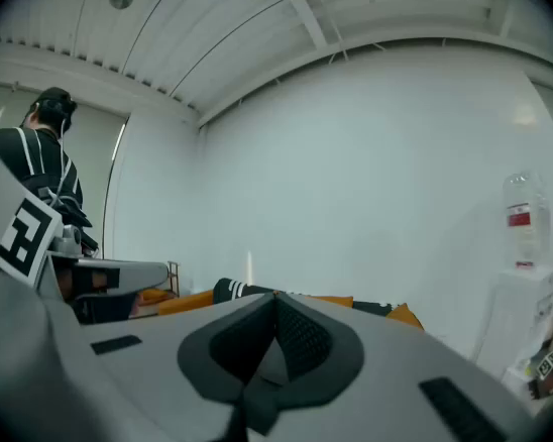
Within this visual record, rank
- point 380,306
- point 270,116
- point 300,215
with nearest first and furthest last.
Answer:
1. point 380,306
2. point 300,215
3. point 270,116

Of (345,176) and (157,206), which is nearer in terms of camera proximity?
(345,176)

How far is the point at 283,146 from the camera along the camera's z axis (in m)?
1.334

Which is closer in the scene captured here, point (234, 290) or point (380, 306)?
point (380, 306)

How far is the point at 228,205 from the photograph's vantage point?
1630 mm

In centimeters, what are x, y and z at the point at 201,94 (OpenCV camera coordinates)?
(-101.3, -170.2, 154.4)

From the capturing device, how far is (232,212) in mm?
1590

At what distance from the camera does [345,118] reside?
1.052 metres

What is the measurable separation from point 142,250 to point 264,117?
206.0cm

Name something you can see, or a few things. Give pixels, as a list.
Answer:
- water dispenser (520,290)

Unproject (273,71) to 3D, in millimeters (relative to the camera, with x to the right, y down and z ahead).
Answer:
(-19, -1611, 1220)

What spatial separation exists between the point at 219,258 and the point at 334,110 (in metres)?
1.895

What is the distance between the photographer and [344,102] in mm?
1053

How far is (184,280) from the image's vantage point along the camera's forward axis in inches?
70.43

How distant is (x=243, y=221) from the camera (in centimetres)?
150.7

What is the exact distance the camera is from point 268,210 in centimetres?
136.6

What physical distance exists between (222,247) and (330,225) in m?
1.169

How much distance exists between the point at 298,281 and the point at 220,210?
3.730 ft
